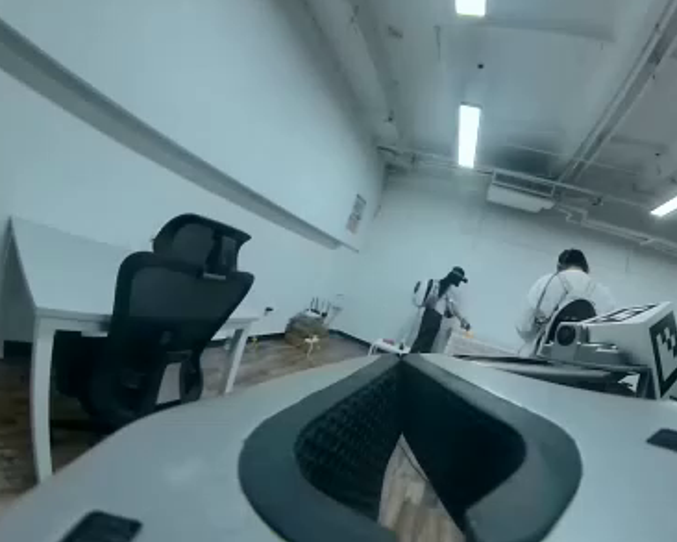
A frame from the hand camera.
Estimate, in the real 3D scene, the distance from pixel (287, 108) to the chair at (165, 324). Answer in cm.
Best guess: 203 centimeters.
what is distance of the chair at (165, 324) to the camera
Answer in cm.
89 centimeters.
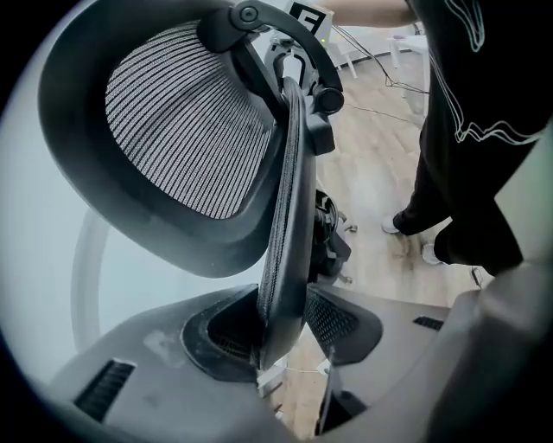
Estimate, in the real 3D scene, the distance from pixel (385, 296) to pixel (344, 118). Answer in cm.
Best guess: 192 centimeters.
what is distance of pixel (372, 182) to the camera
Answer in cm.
94 centimeters.
